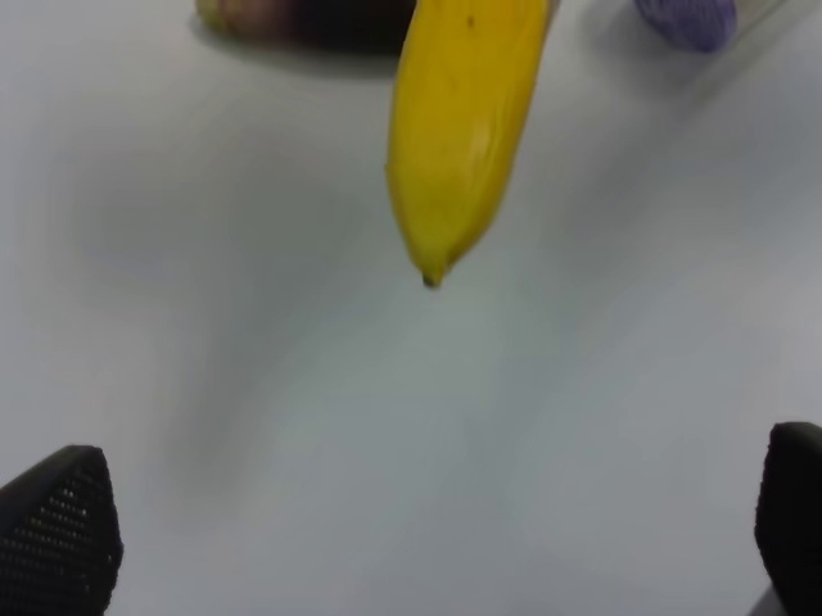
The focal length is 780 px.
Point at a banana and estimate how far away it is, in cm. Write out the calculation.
Pixel: (472, 51)
Edge pixels: (390, 120), (516, 149)
Size in the image = sqrt((516 - 390)^2 + (149 - 120)^2) = 129 px
Actual size: about 2.7 cm
Distance from the camera = focal length * actual size / size in the image = 780 * 2.7 / 129 = 16.3 cm
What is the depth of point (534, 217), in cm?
39.2
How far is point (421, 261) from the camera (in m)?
0.158
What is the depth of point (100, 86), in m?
0.433
